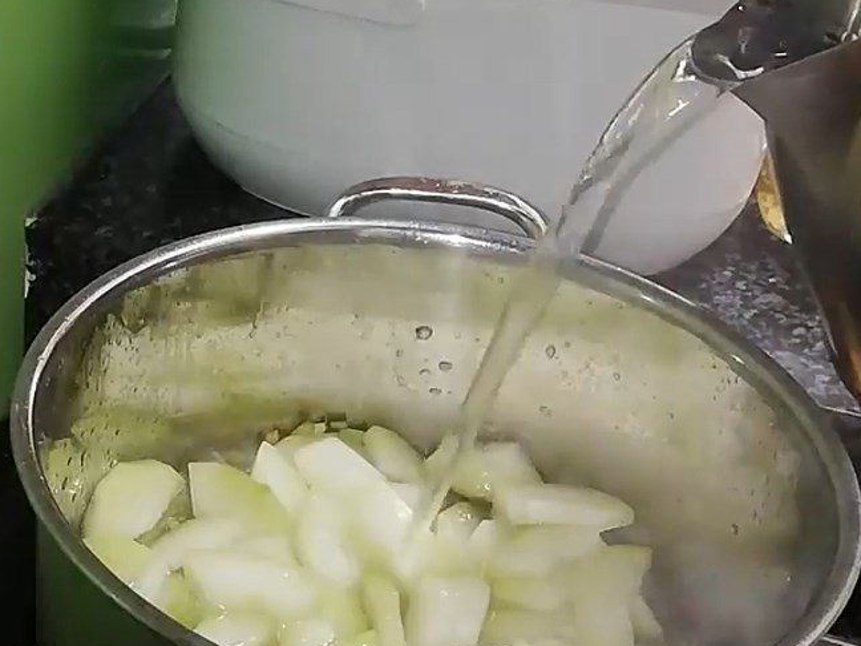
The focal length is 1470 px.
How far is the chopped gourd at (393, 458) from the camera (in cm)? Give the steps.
Edge pixels: (365, 430), (421, 483)
Physical span ≈ 3.8 cm
Span in pixels = √((421 - 365)² + (483 - 430)²) = 77 px
Depth = focal length × physical span / span in pixels = 1470 × 3.8 / 77 = 72.5 cm
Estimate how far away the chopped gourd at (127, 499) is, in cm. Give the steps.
Edge pixels: (93, 490), (183, 489)
Physical span ≈ 4.1 cm
Span in pixels = √((183 - 93)² + (490 - 489)²) = 90 px
Depth = focal length × physical span / span in pixels = 1470 × 4.1 / 90 = 67.0 cm
